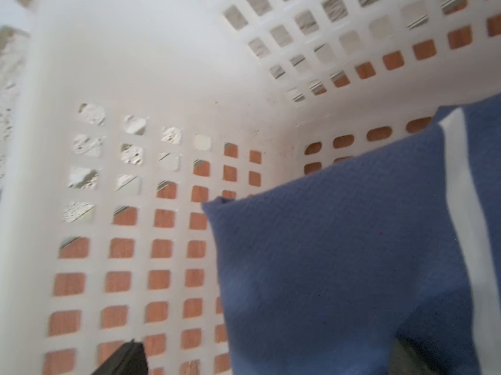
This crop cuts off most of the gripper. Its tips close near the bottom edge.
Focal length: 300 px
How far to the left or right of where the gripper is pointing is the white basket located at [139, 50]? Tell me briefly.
Close to 4.9 cm left.
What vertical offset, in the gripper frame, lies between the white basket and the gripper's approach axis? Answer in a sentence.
You need 8.3 cm up.
